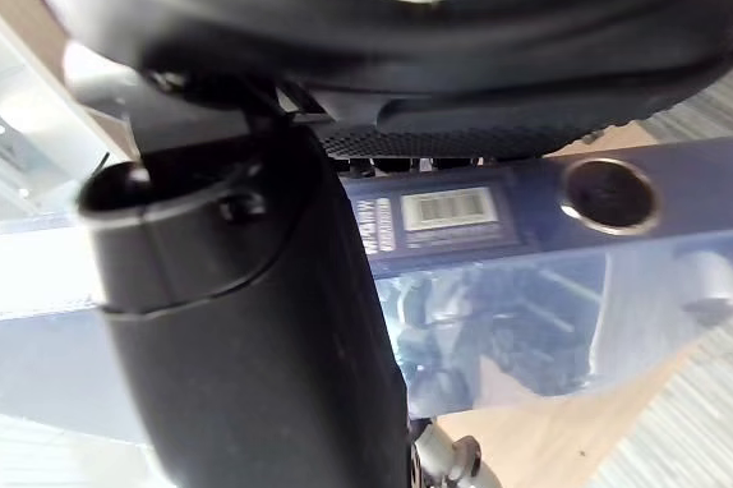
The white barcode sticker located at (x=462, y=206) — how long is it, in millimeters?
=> close to 26 mm
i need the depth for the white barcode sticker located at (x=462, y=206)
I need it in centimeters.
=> 11.0 cm, roughly.
